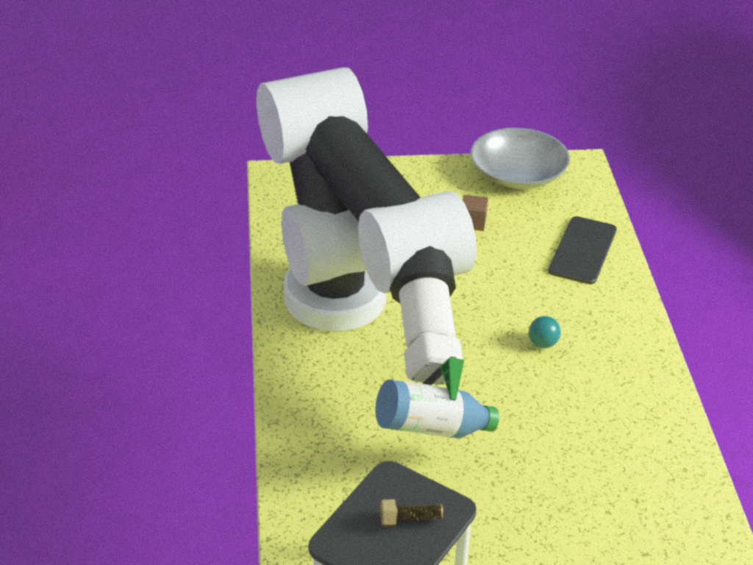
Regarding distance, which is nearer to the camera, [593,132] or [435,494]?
[435,494]

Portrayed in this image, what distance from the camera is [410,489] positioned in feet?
4.652

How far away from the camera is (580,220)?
6.544ft

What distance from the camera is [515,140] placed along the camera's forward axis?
7.002 feet

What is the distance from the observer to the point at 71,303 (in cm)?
309.2

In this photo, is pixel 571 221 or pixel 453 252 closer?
pixel 453 252

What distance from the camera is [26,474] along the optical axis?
8.818 ft

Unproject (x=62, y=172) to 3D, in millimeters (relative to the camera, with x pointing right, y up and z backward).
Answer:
(-804, 281, -3490)

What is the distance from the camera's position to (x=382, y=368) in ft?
5.746

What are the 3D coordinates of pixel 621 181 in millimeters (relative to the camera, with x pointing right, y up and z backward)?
(629, 260, -3513)

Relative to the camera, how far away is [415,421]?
1.524 m

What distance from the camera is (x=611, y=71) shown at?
394.0cm

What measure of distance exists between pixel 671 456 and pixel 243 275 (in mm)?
1694

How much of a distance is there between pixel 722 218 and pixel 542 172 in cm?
143.8

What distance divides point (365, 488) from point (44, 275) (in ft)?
6.305

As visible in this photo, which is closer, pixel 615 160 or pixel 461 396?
pixel 461 396

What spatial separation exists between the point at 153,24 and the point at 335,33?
54.9 cm
